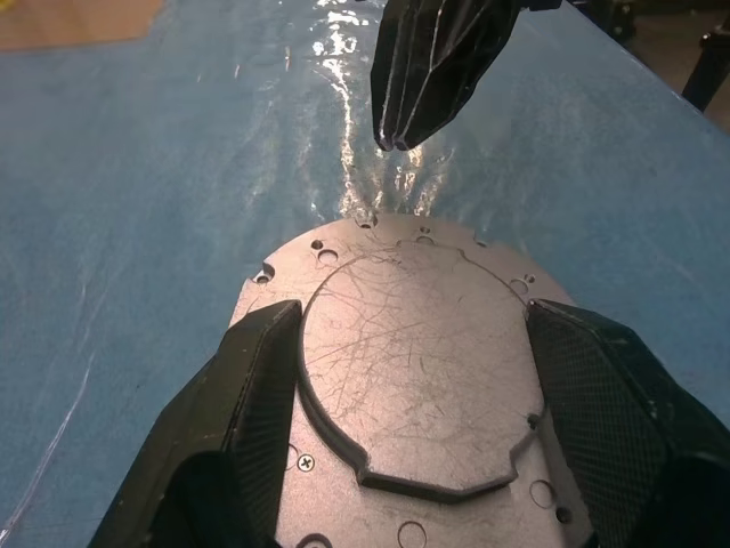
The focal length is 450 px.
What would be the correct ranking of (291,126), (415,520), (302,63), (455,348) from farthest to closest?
(302,63) → (291,126) → (455,348) → (415,520)

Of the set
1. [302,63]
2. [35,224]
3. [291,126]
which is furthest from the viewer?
[302,63]

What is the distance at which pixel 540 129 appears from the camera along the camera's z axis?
0.220 meters

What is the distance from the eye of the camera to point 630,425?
66mm

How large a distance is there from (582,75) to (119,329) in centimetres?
26.9

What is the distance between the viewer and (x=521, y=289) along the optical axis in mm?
118

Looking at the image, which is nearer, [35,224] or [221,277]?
[221,277]

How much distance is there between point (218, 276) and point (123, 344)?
0.040m

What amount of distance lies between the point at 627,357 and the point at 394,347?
46 millimetres

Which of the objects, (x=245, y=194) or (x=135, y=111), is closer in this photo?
(x=245, y=194)

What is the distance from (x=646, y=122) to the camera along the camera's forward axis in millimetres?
219

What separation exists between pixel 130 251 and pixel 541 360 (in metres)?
0.164

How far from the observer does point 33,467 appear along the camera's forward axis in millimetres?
127

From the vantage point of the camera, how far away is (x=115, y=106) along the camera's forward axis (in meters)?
0.270

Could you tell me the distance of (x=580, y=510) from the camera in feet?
0.264

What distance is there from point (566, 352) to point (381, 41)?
0.358 feet

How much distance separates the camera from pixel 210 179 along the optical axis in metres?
0.215

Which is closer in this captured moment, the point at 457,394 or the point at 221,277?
the point at 457,394

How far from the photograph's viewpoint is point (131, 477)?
0.197 feet

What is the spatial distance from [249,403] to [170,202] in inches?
6.46

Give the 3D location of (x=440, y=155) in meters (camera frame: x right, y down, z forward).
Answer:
(0.035, -0.058, 0.212)

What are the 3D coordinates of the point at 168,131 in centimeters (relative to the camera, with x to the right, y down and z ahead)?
(-11.1, -8.2, 24.7)

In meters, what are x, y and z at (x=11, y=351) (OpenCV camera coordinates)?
(-0.125, 0.026, 0.155)
